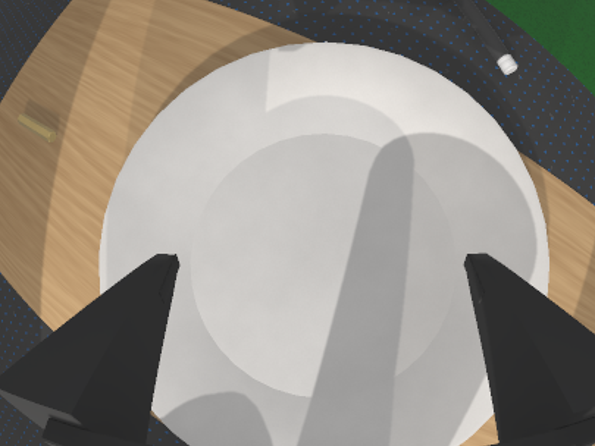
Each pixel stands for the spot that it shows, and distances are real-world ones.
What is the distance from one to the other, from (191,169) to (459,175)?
0.144 m

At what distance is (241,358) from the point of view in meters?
0.179

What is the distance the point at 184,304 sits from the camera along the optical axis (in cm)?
18.3

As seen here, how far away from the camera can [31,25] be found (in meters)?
0.234

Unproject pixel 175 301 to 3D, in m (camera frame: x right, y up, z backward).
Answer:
(-0.065, -0.042, -0.182)

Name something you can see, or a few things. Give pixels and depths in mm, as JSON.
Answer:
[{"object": "plate", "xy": [323, 254], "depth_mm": 182}]

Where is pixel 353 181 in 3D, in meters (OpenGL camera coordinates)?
(0.029, 0.022, -0.186)

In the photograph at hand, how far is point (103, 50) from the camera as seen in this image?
8.58 inches

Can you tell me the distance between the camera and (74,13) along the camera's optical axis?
0.228 meters

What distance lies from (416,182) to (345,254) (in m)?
0.054

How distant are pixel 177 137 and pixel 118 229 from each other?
0.198ft

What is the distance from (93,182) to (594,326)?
1.087 feet

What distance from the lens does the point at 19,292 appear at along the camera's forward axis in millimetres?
200

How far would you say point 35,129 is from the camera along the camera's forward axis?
20.6cm

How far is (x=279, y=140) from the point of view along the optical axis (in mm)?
192
